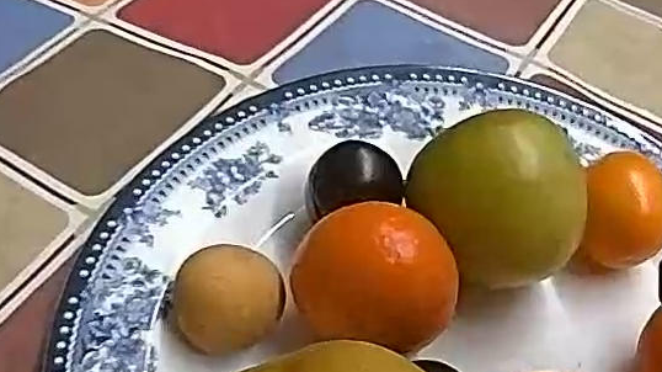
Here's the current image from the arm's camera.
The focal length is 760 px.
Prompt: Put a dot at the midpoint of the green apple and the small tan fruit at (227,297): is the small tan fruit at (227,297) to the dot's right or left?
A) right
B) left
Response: B

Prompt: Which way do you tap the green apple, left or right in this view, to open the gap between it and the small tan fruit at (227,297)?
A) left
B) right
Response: B

